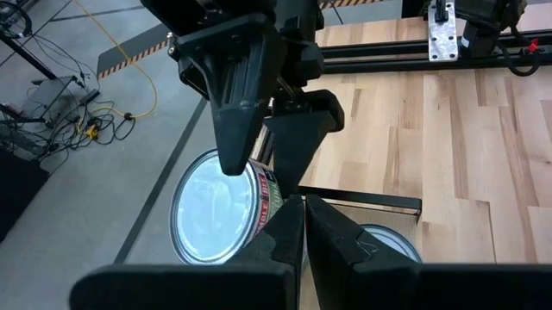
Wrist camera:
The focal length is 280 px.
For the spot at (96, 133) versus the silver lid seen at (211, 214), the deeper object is the spot at (96, 133).
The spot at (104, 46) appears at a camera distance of 3.1 metres.
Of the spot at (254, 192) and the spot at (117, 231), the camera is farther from the spot at (117, 231).
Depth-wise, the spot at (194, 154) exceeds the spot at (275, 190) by 1.6 metres.
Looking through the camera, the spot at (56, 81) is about 2.7 metres away.
